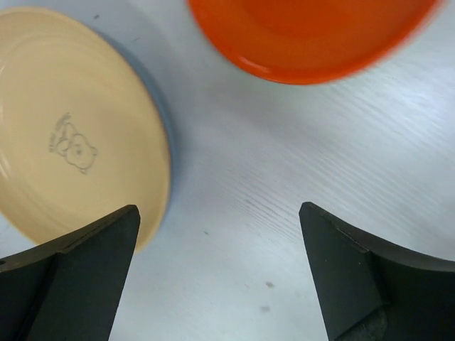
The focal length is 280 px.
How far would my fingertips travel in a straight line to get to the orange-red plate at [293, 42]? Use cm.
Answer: 11.4
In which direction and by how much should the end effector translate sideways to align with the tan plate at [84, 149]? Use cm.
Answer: left 12.1
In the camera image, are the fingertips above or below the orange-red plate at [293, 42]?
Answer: below
